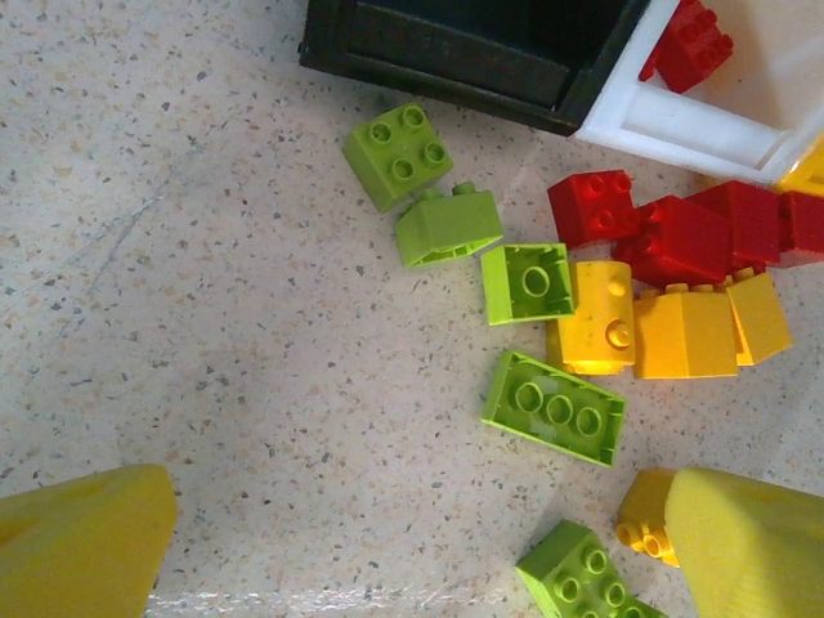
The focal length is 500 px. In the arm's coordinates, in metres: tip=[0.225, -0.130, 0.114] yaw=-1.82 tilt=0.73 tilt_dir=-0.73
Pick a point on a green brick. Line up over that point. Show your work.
Green brick: pixel (573, 581)
Going straight down, the gripper lands at: (314, 440)
Error right in the picture ≈ 0.099 m
Error up in the picture ≈ -0.054 m
Picture right, in the arm's axes = (cos(yaw), sin(yaw)) = (cos(-1.82), sin(-1.82)) = (-0.247, -0.969)
Picture up, in the arm's axes = (-sin(yaw), cos(yaw)) = (0.969, -0.247)
Move = error right × picture right + error up × picture up = 0.099 × (-0.247, -0.969) + (-0.054) × (0.969, -0.247) = (-0.077, -0.083) m
Goal = tip + move = (0.225, -0.130) + (-0.077, -0.083) = (0.148, -0.213) m
Length of the move = √((-0.077)² + (-0.083)²) = 0.113 m
Lined up before the move (within 0.02 m)? 0.113 ≥ 0.02, so no
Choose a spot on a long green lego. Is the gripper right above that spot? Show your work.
Long green lego: pixel (554, 407)
Going straight down, the gripper lands at: (314, 440)
Error right in the picture ≈ 0.103 m
Error up in the picture ≈ 0.013 m
Picture right, in the arm's axes = (cos(yaw), sin(yaw)) = (cos(-1.82), sin(-1.82)) = (-0.247, -0.969)
Picture up, in the arm's axes = (-sin(yaw), cos(yaw)) = (0.969, -0.247)
Move = error right × picture right + error up × picture up = 0.103 × (-0.247, -0.969) + 0.013 × (0.969, -0.247) = (-0.013, -0.103) m
Goal = tip + move = (0.225, -0.130) + (-0.013, -0.103) = (0.212, -0.233) m
Length of the move = √((-0.013)² + (-0.103)²) = 0.104 m
Lined up (within 0.02 m)? 0.104 ≥ 0.02, so no
